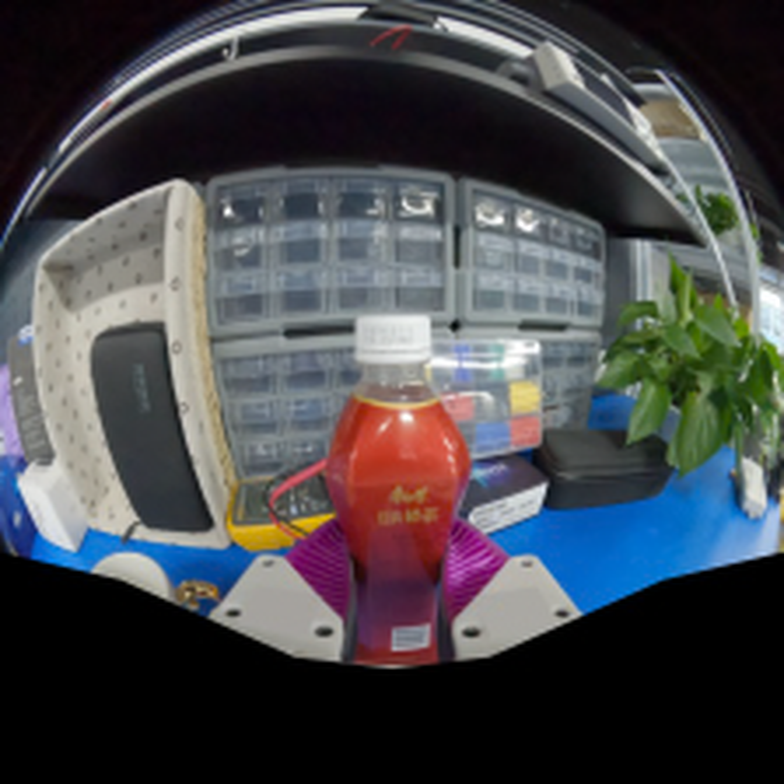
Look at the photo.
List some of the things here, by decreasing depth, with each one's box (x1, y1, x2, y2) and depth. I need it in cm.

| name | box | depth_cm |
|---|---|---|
| grey drawer organizer | [458, 329, 602, 430] | 40.0 |
| grey drawer organizer | [458, 178, 606, 329] | 33.8 |
| clear plastic component box | [430, 340, 542, 458] | 32.4 |
| small black box | [458, 455, 546, 532] | 28.3 |
| black zipper case | [532, 430, 672, 511] | 28.1 |
| grey drawer organizer | [206, 168, 455, 340] | 27.6 |
| yellow multimeter | [228, 476, 336, 553] | 27.0 |

